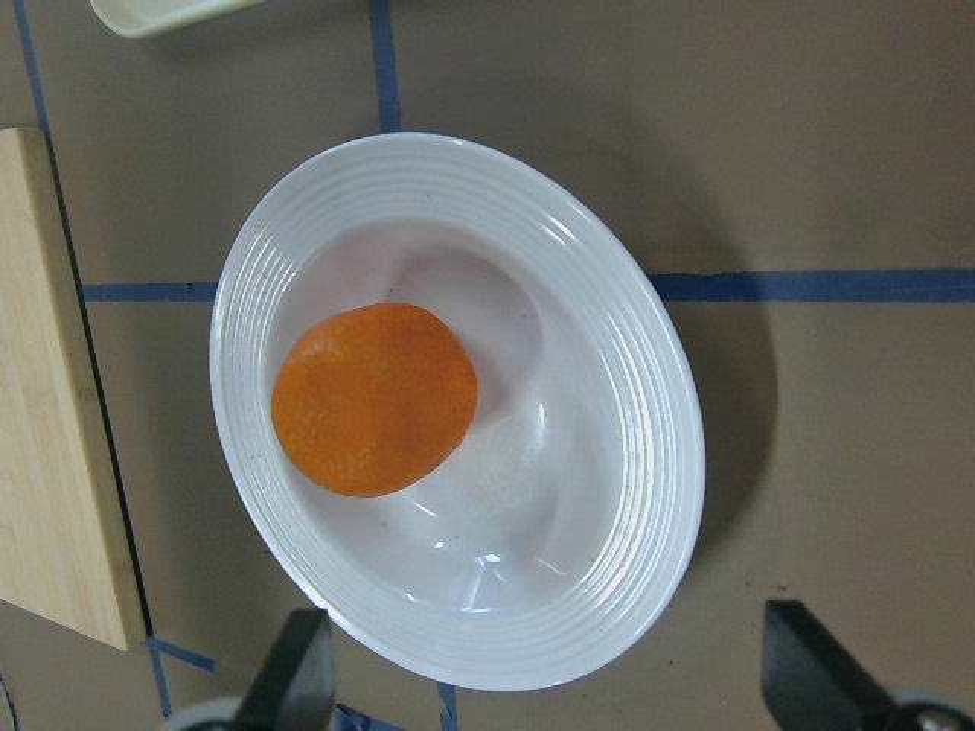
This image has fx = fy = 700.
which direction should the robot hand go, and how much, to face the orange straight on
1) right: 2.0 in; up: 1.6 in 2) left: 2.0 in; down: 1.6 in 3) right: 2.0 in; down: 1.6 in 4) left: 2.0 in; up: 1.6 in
4)
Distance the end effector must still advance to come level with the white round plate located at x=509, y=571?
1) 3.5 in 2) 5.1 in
2)
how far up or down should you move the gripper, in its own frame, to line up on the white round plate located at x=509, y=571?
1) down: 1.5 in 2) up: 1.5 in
1)
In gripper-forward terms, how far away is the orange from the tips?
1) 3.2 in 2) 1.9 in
1)
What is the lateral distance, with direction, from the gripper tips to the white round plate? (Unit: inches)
left: 0.2 in
